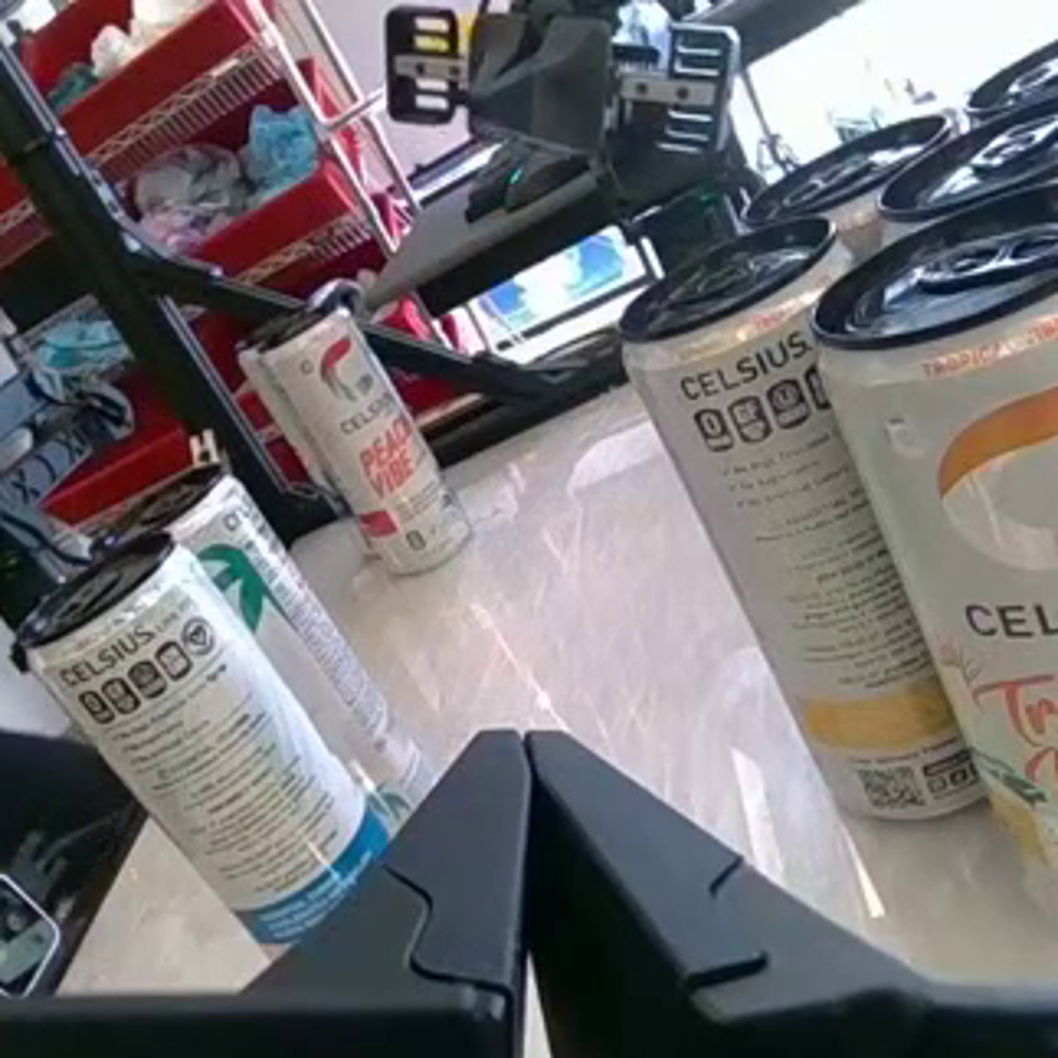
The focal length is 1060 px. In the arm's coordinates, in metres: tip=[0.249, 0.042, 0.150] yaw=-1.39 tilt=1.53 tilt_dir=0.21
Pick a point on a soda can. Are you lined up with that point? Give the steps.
Soda can: at (155, 669)
Spot straight below the gripper: below the picture
Gap right in the picture ≈ -0.118 m
Gap up in the picture ≈ 0.174 m
Picture right, in the arm's axes = (cos(yaw), sin(yaw)) = (cos(-1.39), sin(-1.39)) = (0.180, -0.984)
Picture up, in the arm's axes = (-sin(yaw), cos(yaw)) = (0.984, 0.180)
Move = gap right · picture right + gap up · picture up = -0.118 · (0.180, -0.984) + 0.174 · (0.984, 0.180) = (0.150, 0.147) m
Goal = tip + move = (0.249, 0.042) + (0.150, 0.147) = (0.399, 0.189) m
Length of the move = √(0.150² + 0.147²) = 0.210 m
Lined up (within 0.02 m)? 0.210 ≥ 0.02, so no
